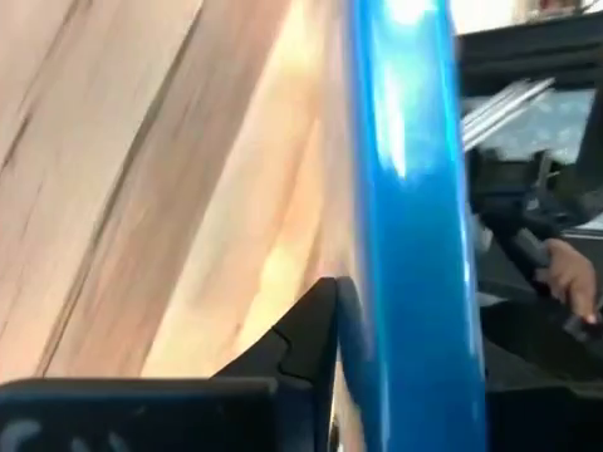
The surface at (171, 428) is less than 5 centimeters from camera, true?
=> Yes.
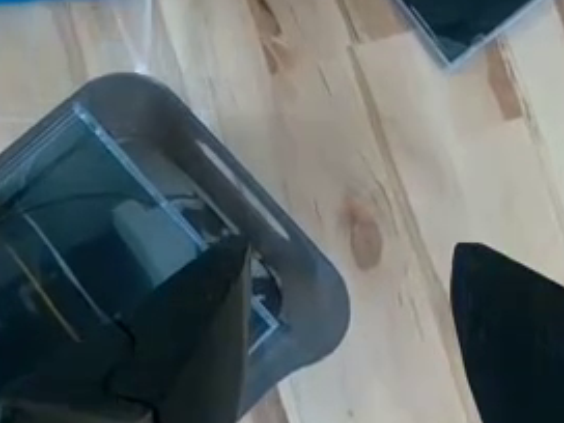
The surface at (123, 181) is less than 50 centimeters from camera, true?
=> Yes.
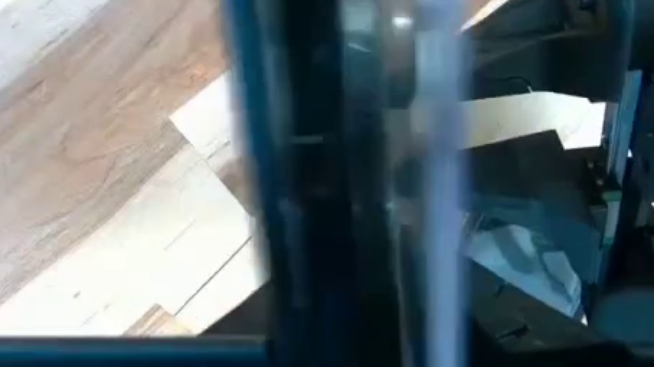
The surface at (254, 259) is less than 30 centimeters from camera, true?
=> Yes.
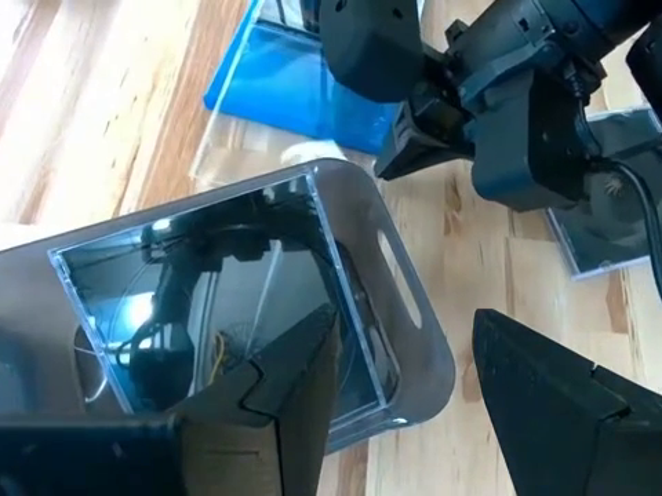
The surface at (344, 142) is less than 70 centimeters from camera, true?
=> Yes.
